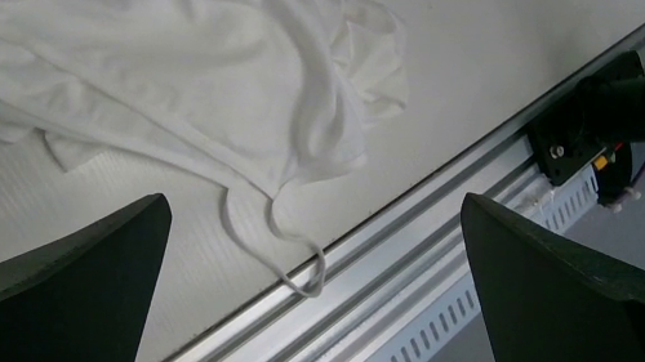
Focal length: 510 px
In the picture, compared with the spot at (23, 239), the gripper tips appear higher.
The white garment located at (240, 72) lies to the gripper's left.
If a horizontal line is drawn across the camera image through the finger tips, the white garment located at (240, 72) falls above it.
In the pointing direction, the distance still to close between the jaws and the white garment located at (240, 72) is 14.9 cm.
